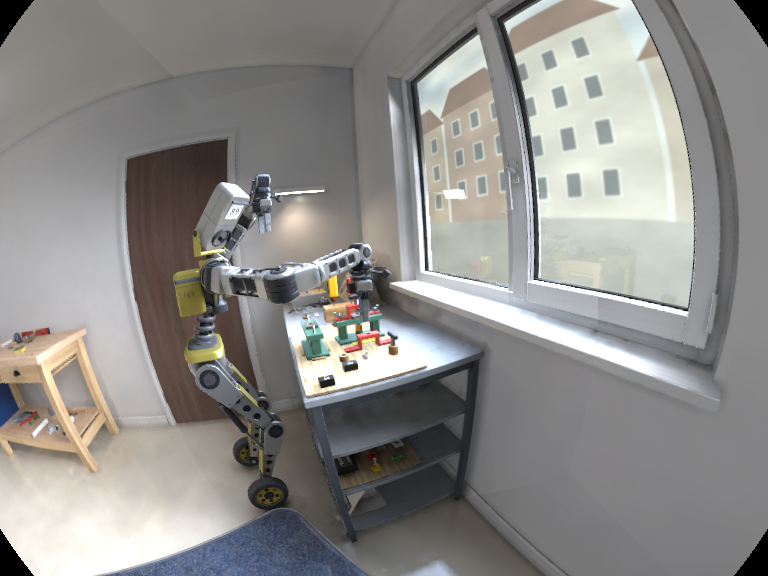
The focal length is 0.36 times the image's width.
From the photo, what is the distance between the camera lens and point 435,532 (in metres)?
0.850

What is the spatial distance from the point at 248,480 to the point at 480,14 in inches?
95.99

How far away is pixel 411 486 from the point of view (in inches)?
43.03

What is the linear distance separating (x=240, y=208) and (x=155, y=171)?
113.9 cm

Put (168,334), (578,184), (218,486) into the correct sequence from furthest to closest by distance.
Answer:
(578,184) → (168,334) → (218,486)

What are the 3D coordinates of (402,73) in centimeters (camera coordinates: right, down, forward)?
(10.1, -117.5, 117.3)

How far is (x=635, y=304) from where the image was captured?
0.439 meters

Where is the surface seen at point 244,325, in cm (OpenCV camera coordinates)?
(-93.6, 25.2, 166.0)

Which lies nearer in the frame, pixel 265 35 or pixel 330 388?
pixel 330 388

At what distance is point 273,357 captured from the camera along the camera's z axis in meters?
1.781

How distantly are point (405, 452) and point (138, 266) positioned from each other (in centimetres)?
193.8

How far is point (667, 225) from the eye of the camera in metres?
1.172

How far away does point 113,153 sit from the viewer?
1055 millimetres

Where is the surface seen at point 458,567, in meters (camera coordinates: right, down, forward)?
(0.297, 1.116, 0.649)

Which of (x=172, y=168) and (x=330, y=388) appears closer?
(x=330, y=388)

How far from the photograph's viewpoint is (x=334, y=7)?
0.924 m

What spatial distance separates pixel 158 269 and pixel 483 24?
216.3 cm

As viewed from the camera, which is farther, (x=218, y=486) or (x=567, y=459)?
(x=218, y=486)

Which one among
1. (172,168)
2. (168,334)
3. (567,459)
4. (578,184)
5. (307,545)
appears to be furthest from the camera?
(578,184)

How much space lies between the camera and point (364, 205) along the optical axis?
1.788 m

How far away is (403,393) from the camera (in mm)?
1080

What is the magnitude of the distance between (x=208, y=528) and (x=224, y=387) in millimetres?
838

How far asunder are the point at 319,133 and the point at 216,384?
1.656m
